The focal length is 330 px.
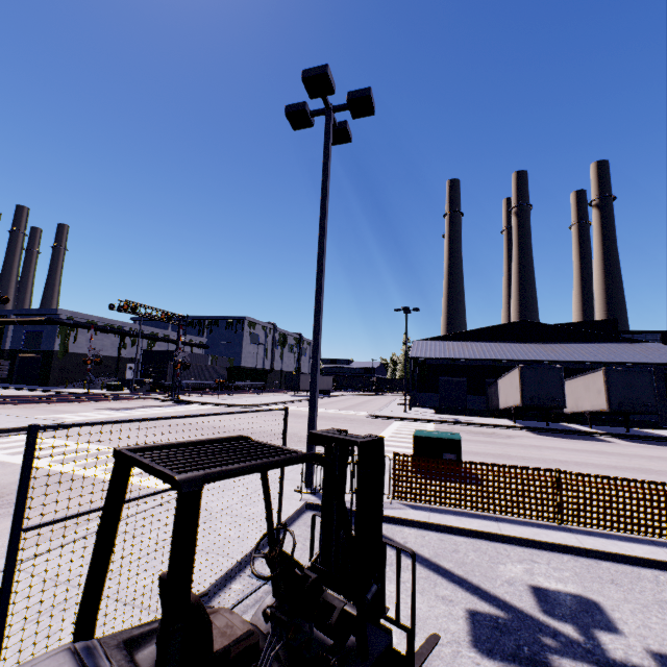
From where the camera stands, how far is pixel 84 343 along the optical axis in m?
49.7

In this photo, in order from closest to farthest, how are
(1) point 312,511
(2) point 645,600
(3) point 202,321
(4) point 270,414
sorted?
(2) point 645,600, (1) point 312,511, (4) point 270,414, (3) point 202,321

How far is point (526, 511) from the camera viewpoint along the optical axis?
7.10 m

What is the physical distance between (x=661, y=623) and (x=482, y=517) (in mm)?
2823

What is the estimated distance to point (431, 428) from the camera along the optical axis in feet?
72.9

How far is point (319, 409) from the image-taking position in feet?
110

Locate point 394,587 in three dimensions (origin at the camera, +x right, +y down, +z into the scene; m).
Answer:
(0.81, 3.39, 4.45)

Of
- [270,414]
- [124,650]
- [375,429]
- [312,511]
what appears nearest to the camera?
[124,650]

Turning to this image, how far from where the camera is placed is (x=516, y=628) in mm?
3781

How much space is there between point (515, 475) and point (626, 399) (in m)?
20.7

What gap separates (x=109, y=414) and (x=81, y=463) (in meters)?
13.7

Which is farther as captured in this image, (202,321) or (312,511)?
(202,321)

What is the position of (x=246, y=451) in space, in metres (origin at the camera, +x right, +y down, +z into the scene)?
(-0.57, 0.78, 2.20)

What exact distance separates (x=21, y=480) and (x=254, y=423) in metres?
19.2

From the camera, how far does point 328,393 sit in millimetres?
64000

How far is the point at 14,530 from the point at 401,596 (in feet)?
13.7

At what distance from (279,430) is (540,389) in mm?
17417

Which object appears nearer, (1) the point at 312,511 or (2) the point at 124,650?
(2) the point at 124,650

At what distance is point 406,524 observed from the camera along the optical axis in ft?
21.0

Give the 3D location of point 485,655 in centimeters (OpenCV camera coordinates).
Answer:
(154, 327, 339)

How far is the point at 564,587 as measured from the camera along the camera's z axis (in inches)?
183

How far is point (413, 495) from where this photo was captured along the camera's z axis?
775 cm

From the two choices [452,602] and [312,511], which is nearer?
[452,602]
